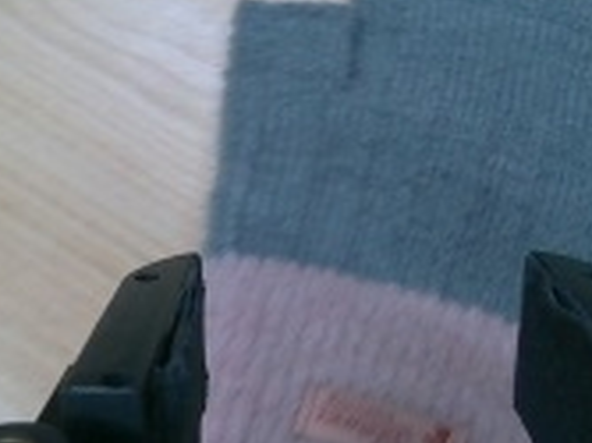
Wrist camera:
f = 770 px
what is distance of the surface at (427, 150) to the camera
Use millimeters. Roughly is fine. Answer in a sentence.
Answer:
The distance between the lens and the surface at (427, 150) is 172mm.
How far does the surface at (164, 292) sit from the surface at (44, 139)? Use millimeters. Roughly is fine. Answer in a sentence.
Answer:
The surface at (44, 139) and the surface at (164, 292) sit about 110mm from each other.
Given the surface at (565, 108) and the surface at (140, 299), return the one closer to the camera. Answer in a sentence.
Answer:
Between the surface at (140, 299) and the surface at (565, 108), the nearer to the camera turns out to be the surface at (140, 299).
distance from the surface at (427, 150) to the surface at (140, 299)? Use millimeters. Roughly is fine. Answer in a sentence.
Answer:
The distance from the surface at (427, 150) to the surface at (140, 299) is 99mm.
